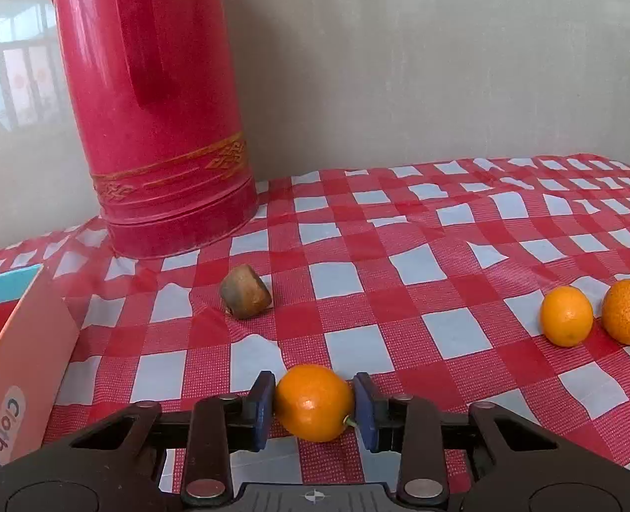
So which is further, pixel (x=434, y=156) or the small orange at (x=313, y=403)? pixel (x=434, y=156)
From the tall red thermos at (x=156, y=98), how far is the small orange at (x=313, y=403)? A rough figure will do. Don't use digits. twenty-two centimetres
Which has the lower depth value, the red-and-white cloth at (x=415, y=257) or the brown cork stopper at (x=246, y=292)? the brown cork stopper
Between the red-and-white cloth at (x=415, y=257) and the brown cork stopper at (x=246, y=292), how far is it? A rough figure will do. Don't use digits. twelve centimetres
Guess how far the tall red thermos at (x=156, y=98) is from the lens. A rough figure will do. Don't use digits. twenty-three centimetres
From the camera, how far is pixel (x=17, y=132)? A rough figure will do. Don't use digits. thirty-four centimetres
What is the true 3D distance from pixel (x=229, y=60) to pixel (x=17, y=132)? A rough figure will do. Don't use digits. thirty-one centimetres
